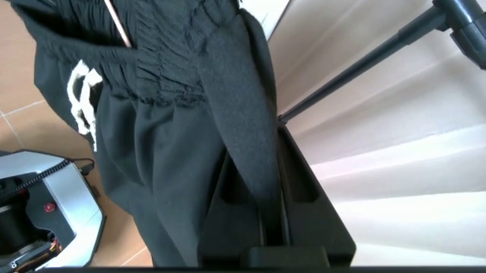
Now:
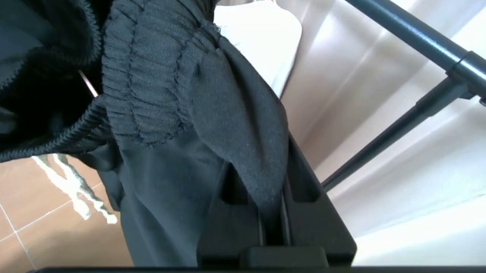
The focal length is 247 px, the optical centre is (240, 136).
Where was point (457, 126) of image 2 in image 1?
[435, 72]
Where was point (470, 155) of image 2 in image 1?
[435, 100]
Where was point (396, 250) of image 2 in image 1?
[350, 178]
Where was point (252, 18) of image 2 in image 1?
out of view
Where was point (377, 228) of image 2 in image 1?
[339, 157]
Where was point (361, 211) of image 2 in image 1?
[330, 141]
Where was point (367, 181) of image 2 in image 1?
[342, 115]
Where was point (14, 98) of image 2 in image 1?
out of view
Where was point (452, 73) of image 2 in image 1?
[437, 2]
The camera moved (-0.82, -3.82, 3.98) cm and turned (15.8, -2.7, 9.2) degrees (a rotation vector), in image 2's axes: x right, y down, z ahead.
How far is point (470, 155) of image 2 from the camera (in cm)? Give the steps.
In image 1: (435, 100)
Lens distortion: small
Without the rotation = (435, 100) rotated by (-15.8, 2.7, -9.2) degrees = (447, 136)
Parallax in x = 447 - 470 = -23 px
Pixels from centre = 447 - 240 = 207 px
Depth = (focal length · move right - pixels from centre · move ahead) / parallax = (247 · (-0.82) - 207 · 3.98) / (-23) = (-202.54 - 823.86) / (-23) = -1026.4 / (-23) = 44.6 cm
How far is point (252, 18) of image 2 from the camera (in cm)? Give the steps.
In image 1: out of view, so can't triangulate
Depth ≈ 46.5 cm
